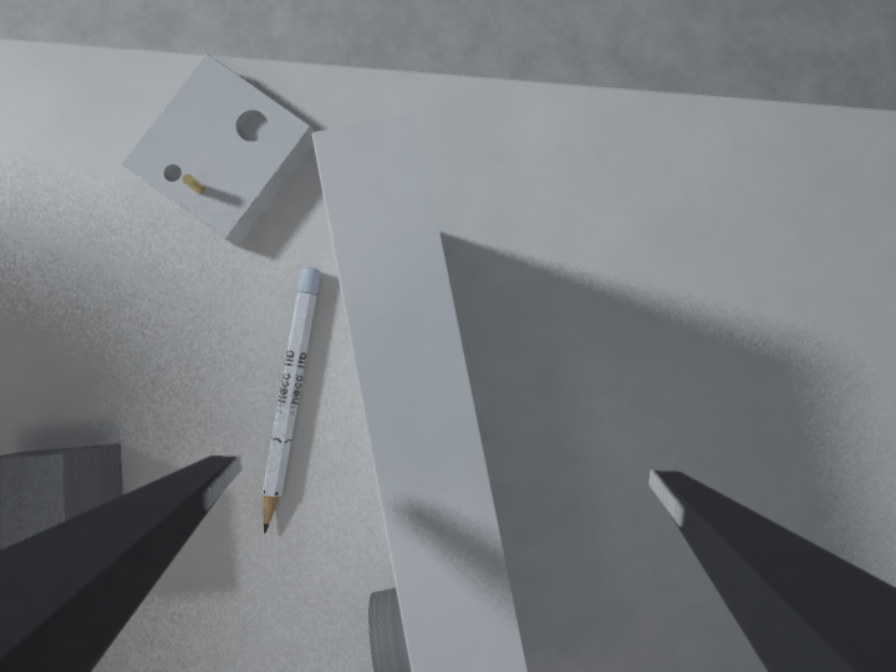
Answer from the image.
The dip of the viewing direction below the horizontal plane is 86 degrees.
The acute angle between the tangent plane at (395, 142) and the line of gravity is 90 degrees.
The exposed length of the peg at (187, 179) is 1.5cm.
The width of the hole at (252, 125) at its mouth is 1.6cm.
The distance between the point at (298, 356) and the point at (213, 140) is 11.5cm.
